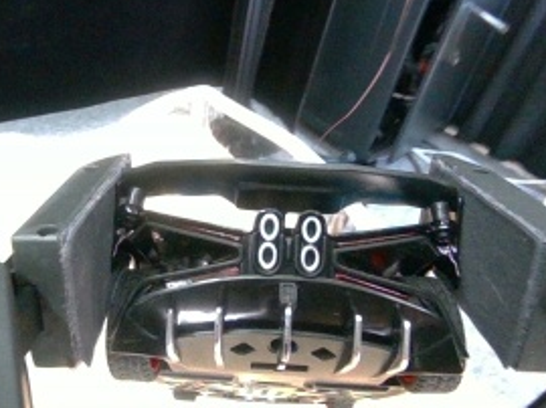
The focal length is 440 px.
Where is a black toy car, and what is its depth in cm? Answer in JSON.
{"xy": [286, 312], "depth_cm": 7.9}
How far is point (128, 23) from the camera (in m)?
1.35
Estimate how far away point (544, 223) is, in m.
0.07
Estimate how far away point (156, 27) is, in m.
1.42
